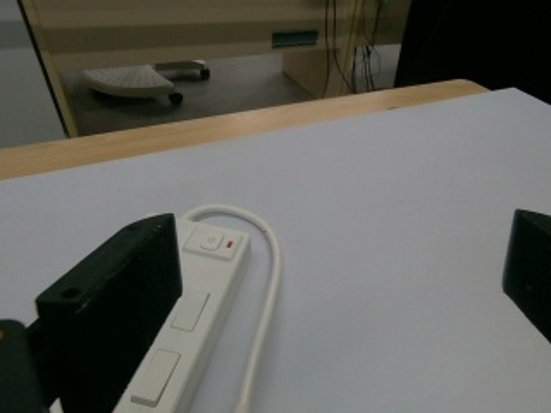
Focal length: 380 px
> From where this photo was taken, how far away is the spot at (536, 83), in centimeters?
Its depth is about 103.5cm.
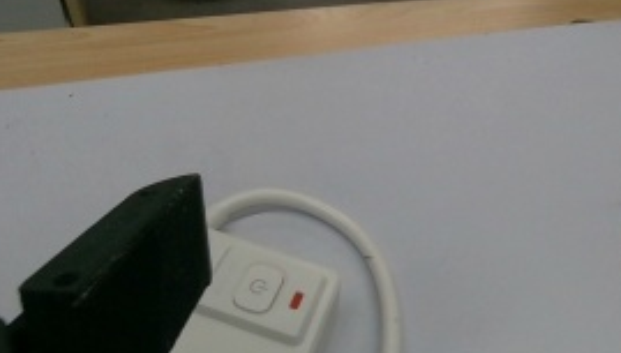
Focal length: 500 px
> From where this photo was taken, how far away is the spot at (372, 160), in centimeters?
Its depth is about 26.5cm.
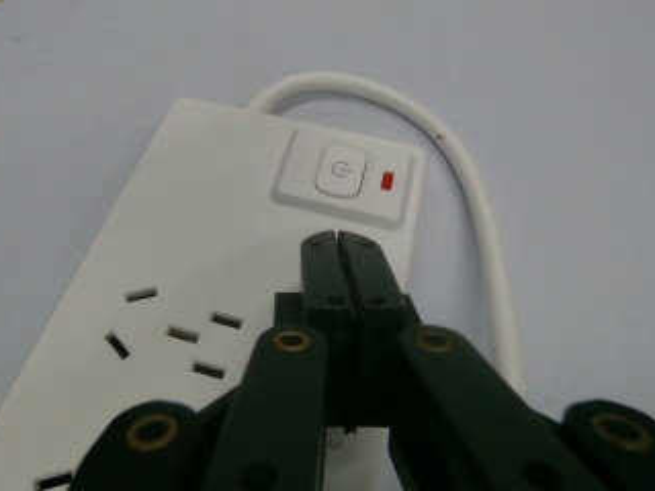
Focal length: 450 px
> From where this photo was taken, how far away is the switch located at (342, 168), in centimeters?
Its depth is about 13.3cm.
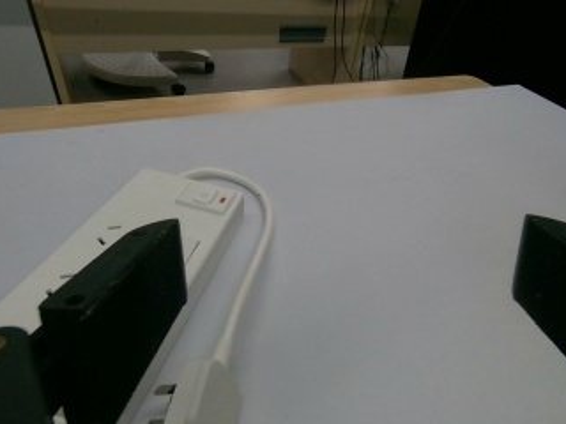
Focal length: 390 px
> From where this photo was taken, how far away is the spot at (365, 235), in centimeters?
Its depth is about 31.7cm.
